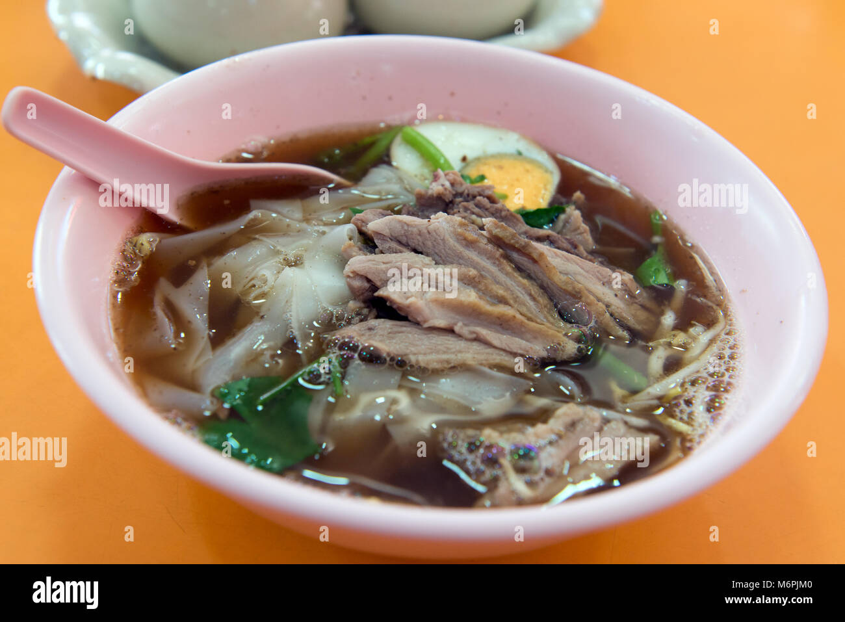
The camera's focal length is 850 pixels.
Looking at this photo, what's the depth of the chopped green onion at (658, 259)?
214 mm.

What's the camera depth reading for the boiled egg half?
234 mm.

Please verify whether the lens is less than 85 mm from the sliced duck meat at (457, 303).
Nope.

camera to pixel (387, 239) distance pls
197 mm.

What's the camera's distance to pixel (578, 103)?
227 mm.

